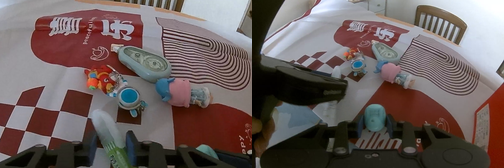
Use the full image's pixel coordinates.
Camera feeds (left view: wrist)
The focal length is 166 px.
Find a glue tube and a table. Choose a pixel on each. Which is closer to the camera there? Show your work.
Glue tube: pixel (111, 138), depth: about 14.1 cm
Table: pixel (2, 40), depth: about 27.4 cm
Comparison: 14.1 < 27.4
Answer: glue tube
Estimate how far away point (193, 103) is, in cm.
18.4
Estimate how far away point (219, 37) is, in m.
0.321
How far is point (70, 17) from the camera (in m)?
0.303
